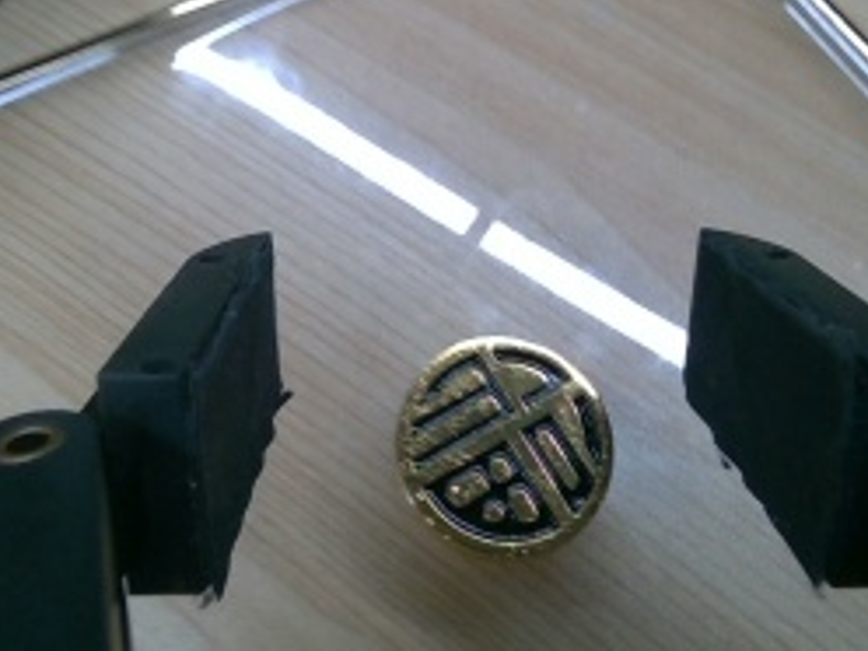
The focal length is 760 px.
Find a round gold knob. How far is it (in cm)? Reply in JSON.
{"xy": [505, 446], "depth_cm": 11.5}
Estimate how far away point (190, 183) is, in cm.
16.4
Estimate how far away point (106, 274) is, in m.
0.154
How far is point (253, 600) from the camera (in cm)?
13.0
